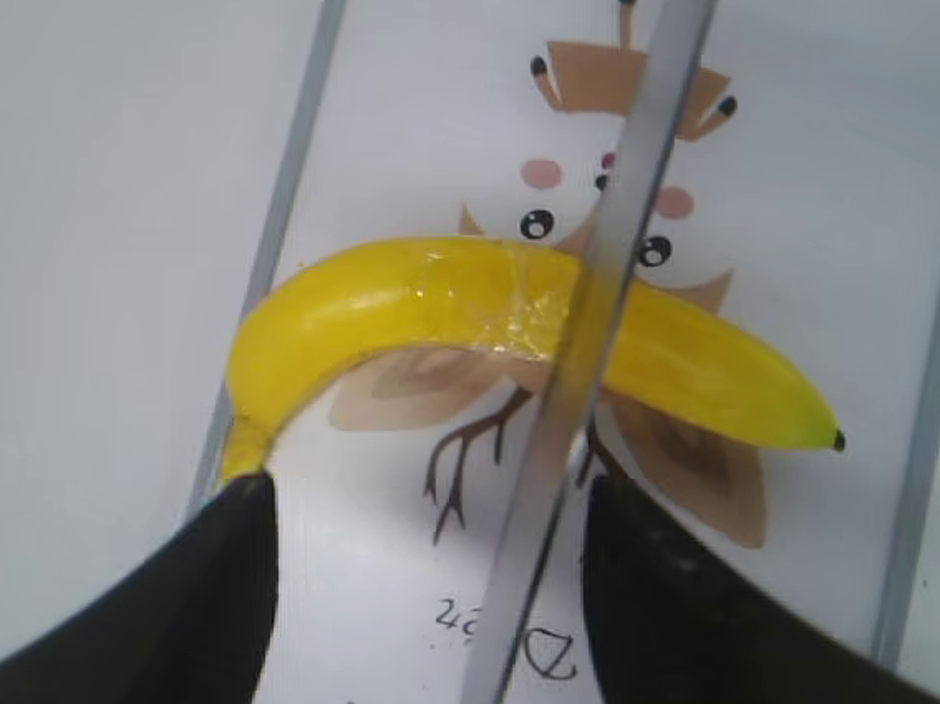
Seen from the wrist camera, the blade seen at 609,231 sits off the gripper axis vertically, at one centimetre up.
Seen from the wrist camera, the blade seen at 609,231 is offset from the fingertips by six centimetres right.
The forward offset of the banana seen at 426,297 from the gripper's fingertips along the gripper's pointing direction is twelve centimetres.
The axial distance from the jaws to the blade seen at 609,231 is fifteen centimetres.
